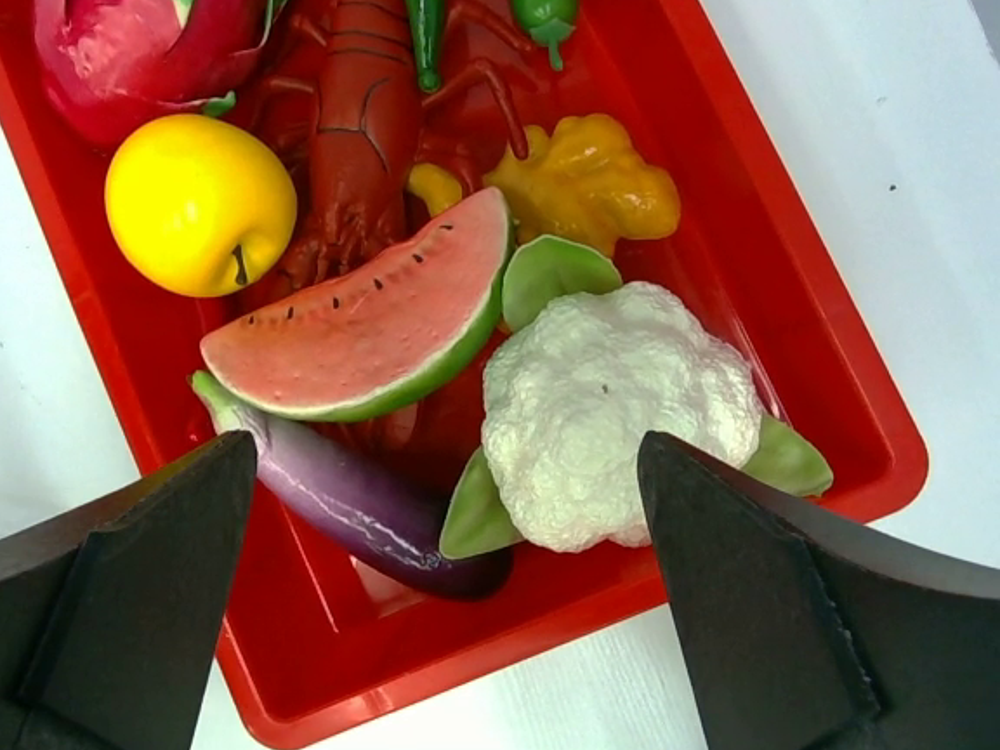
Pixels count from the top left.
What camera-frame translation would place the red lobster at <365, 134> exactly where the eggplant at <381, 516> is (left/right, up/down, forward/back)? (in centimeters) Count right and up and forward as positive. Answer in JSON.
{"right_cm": 0.7, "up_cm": -17.1, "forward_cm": -0.1}
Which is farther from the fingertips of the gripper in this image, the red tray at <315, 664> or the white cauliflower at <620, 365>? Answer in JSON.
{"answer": "red tray"}
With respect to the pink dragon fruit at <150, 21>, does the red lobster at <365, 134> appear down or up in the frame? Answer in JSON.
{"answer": "down"}
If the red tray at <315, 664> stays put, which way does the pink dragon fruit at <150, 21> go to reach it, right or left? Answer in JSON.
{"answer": "right"}
